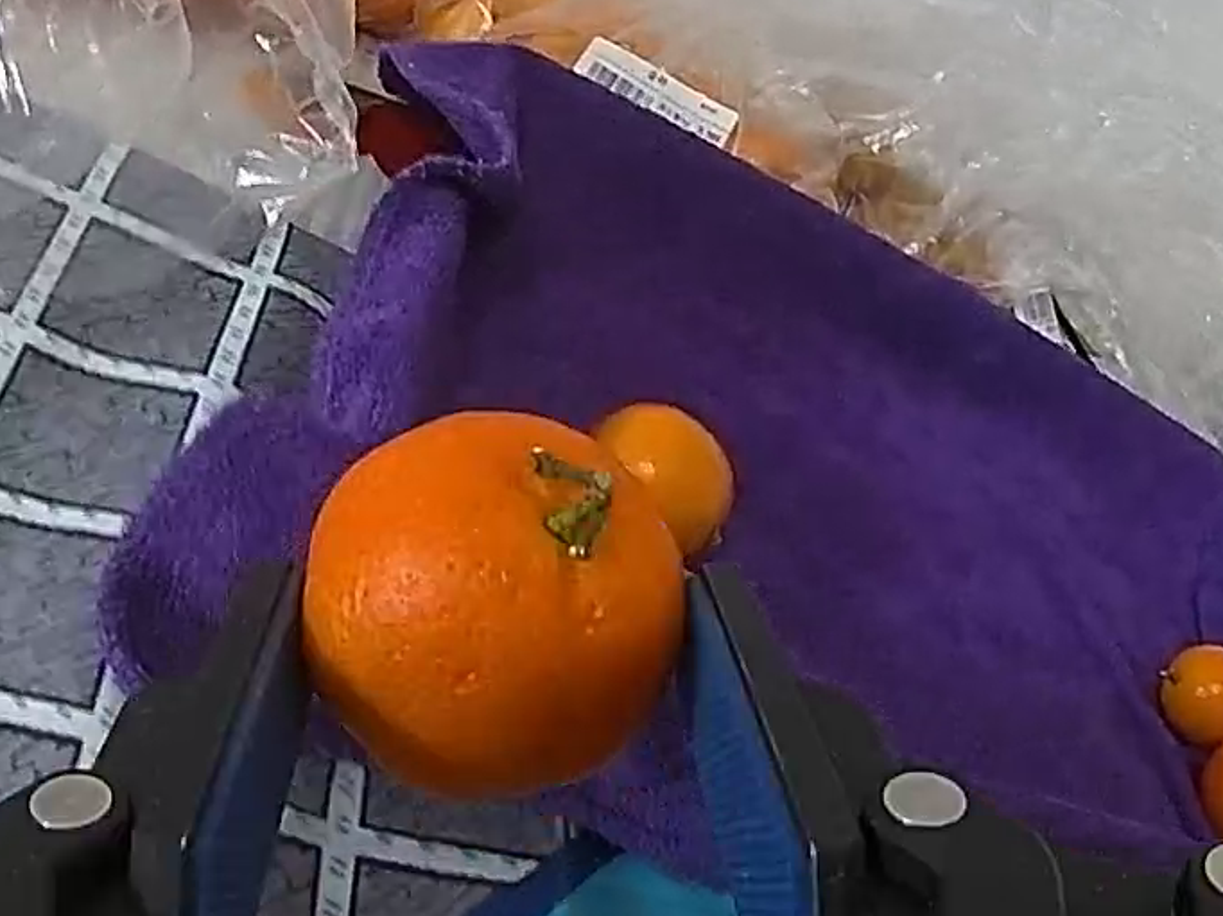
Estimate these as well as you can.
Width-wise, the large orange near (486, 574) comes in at four centimetres.
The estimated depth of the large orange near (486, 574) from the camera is ten centimetres.
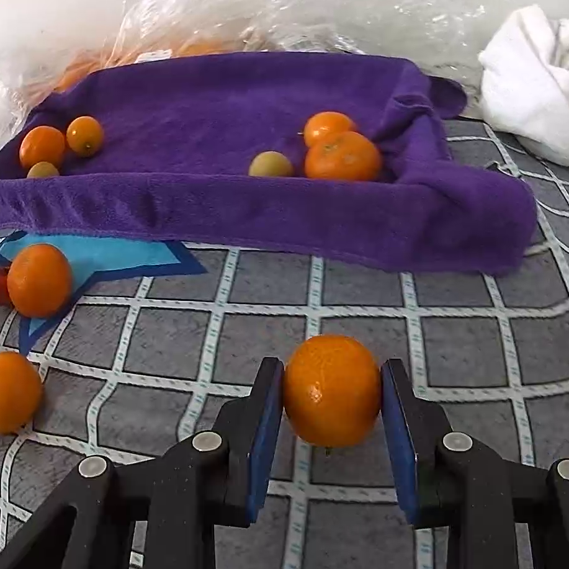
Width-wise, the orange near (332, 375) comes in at three centimetres.
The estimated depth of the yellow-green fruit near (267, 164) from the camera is twenty centimetres.
